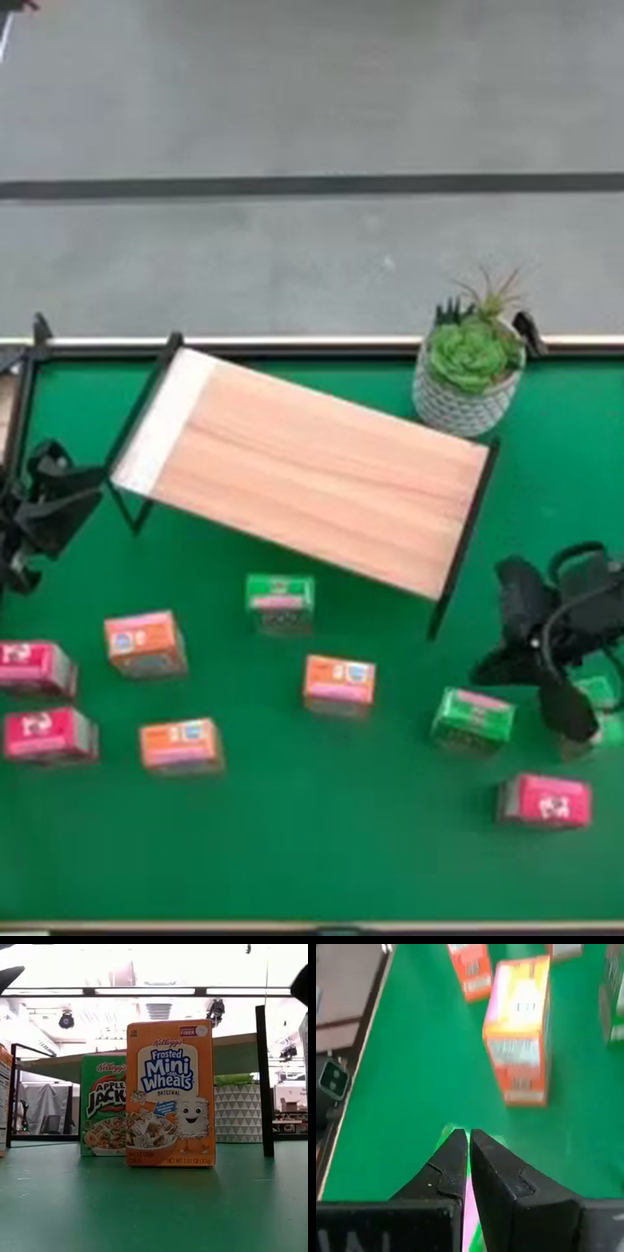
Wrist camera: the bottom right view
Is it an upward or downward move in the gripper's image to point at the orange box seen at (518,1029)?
Up

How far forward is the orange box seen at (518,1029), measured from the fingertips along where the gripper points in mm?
100 millimeters

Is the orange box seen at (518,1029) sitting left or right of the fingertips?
Right

